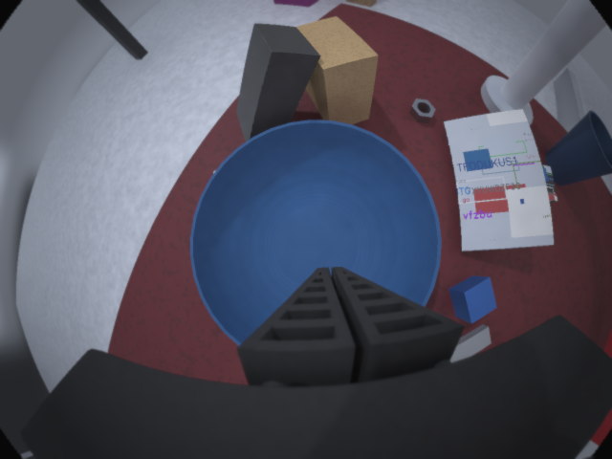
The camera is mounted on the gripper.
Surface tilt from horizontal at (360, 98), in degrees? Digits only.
90
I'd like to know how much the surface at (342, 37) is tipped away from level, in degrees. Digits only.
0
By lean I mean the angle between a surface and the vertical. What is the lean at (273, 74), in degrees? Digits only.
0
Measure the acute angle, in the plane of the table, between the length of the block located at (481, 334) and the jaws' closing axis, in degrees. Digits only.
18
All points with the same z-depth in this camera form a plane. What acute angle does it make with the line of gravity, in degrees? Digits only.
78
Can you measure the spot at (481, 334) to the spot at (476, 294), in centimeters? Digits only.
5.8
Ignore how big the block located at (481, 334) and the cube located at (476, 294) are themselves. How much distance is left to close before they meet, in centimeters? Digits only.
2.6
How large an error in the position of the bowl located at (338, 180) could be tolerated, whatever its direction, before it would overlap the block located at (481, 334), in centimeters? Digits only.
8.6
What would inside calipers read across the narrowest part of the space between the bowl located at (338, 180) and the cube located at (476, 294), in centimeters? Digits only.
5.0
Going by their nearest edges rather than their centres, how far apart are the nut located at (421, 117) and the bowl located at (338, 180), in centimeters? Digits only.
9.3
